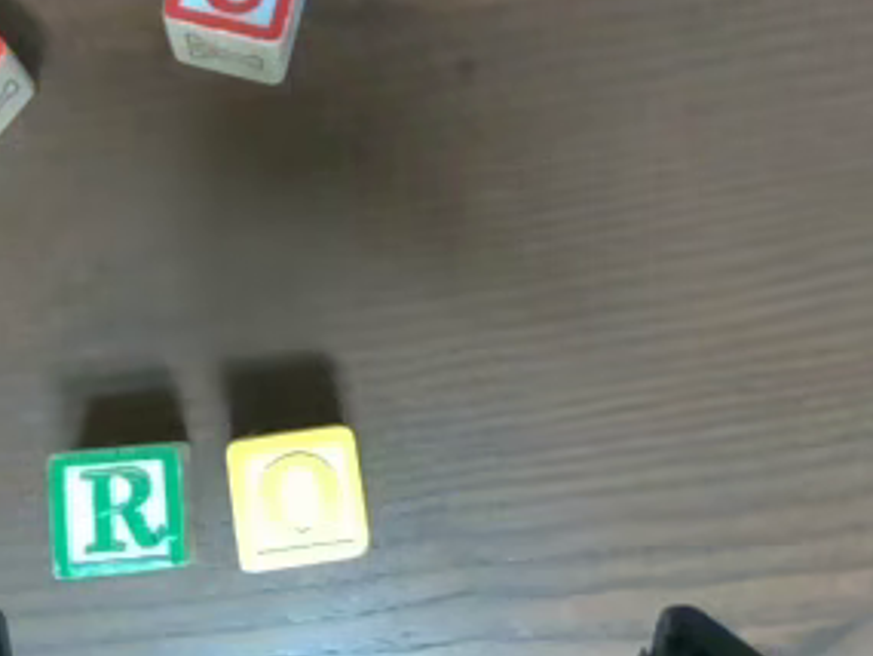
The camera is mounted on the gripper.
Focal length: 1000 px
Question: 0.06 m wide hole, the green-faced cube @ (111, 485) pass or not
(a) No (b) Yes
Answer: (b)

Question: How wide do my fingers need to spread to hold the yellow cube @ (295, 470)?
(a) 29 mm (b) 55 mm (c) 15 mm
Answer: (a)

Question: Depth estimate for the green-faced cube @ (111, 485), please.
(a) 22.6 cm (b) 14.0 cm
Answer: (a)

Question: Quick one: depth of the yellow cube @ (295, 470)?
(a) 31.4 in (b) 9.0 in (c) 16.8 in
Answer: (b)

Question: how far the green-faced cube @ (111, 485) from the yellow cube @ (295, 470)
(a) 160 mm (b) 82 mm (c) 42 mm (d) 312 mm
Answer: (c)

